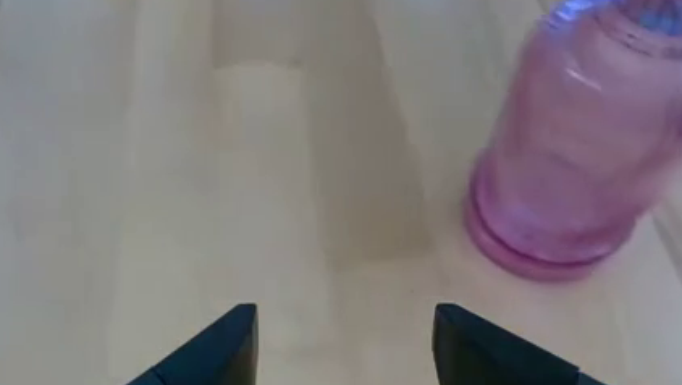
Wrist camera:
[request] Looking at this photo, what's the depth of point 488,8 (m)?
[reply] Approximately 0.315m
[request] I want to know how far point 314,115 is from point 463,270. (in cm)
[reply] Approximately 10.8cm
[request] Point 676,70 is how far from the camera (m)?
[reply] Approximately 0.150m
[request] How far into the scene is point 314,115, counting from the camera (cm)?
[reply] Approximately 27.0cm
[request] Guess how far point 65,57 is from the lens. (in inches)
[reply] Approximately 11.7in
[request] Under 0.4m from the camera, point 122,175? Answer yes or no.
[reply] Yes
